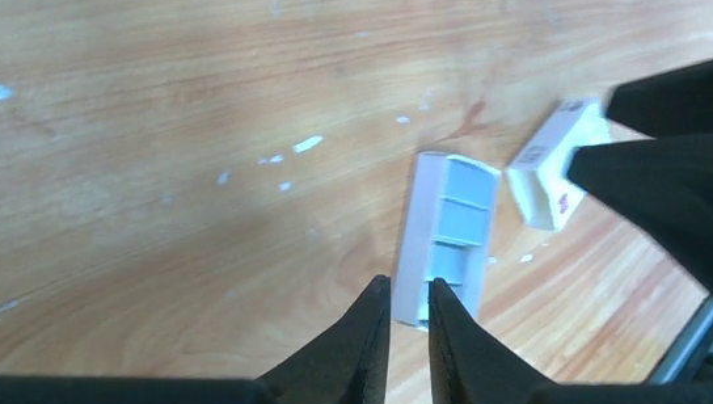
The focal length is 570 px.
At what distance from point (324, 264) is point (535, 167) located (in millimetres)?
97

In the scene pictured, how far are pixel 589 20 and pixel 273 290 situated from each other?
0.662ft

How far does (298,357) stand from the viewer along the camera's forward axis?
92mm

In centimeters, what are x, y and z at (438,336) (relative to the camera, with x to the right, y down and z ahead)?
(1.5, 2.4, 10.2)

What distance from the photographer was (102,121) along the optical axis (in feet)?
0.40

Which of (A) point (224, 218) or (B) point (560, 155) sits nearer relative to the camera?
(A) point (224, 218)

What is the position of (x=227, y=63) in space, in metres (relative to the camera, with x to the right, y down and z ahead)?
(-0.030, -0.033, 0.139)

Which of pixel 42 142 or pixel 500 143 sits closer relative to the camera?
pixel 42 142

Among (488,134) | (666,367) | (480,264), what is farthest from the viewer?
(666,367)

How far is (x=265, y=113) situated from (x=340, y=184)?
31mm

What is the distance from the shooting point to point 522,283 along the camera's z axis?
0.24 m

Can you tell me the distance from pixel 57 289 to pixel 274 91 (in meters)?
0.07

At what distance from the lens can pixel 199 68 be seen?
0.14 m

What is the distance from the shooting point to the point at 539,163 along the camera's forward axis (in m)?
0.21

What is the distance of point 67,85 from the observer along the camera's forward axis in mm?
117

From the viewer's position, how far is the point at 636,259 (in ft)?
1.07

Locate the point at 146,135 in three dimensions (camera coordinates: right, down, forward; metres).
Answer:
(-0.045, -0.014, 0.128)

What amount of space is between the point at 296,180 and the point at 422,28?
6.9 cm

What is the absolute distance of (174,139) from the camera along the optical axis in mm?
132

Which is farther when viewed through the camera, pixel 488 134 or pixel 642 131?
pixel 488 134

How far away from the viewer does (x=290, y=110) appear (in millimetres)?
152

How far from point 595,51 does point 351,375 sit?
23.9 centimetres

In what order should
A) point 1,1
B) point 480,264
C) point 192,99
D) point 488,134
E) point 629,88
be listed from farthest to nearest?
1. point 488,134
2. point 480,264
3. point 629,88
4. point 192,99
5. point 1,1
